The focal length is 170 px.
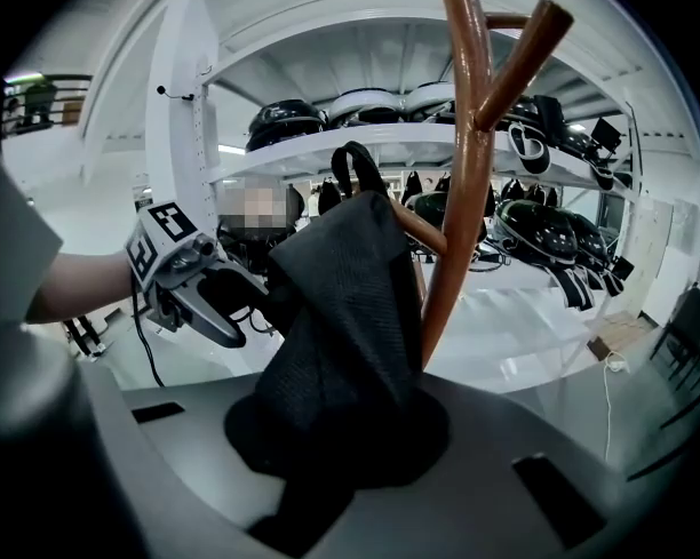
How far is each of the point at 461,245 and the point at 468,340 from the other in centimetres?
84.6

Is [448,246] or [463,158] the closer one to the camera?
[463,158]

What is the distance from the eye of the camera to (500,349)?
64.7cm

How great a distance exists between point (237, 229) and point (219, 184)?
0.807 feet

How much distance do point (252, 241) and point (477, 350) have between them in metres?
1.043

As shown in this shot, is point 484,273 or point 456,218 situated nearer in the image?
point 456,218

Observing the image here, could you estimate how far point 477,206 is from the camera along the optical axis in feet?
0.374

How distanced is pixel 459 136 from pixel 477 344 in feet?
3.001

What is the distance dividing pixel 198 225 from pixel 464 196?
0.788 m

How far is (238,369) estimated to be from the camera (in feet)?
2.769

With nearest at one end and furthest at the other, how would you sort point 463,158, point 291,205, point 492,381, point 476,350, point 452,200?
point 463,158
point 452,200
point 492,381
point 476,350
point 291,205

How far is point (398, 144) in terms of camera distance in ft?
1.244

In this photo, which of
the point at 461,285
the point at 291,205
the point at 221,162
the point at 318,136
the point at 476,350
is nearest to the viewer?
the point at 461,285

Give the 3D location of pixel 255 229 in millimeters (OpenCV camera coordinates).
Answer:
(-303, -161, 498)

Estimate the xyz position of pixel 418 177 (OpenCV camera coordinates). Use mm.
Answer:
(404, -598, 890)

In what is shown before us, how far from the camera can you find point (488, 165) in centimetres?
9.6

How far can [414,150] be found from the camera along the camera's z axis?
55.0 centimetres

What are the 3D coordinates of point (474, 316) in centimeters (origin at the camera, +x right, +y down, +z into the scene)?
(71.3, 21.3, 86.4)

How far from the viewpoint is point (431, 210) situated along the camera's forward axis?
584 millimetres

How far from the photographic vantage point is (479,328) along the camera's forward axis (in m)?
0.780

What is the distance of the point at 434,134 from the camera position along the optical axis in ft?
1.091

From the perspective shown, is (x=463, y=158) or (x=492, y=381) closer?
(x=463, y=158)

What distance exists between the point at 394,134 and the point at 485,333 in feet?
3.154
